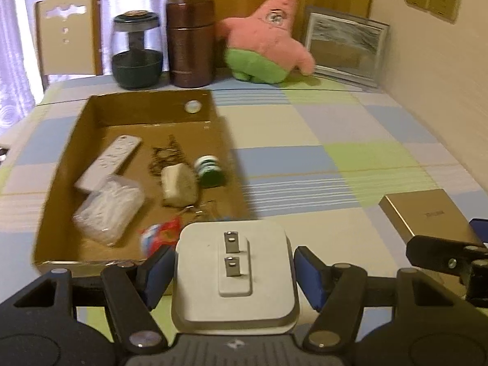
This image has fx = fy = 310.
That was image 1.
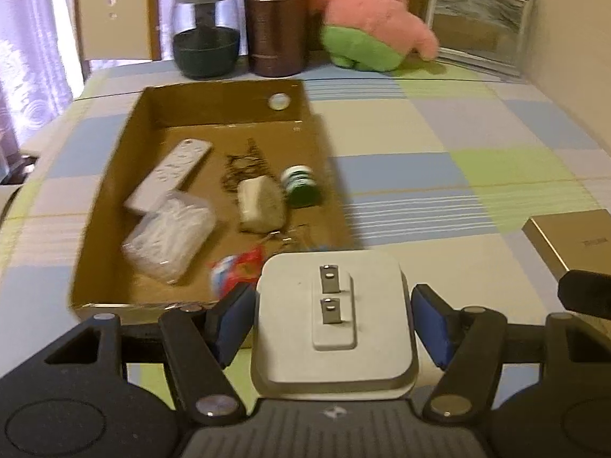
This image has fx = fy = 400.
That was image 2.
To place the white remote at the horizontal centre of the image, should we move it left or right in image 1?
Right
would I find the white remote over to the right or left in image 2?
Left
